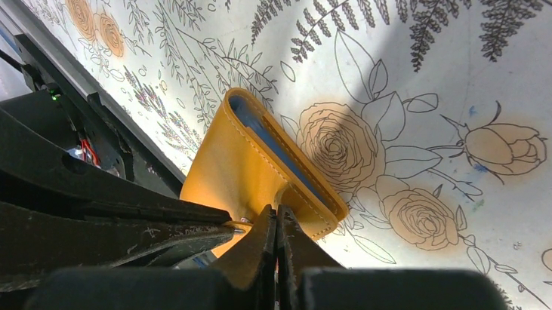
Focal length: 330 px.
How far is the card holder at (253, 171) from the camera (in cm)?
16.0
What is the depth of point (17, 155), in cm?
8.7
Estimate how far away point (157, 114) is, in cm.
22.2
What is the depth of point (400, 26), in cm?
9.3
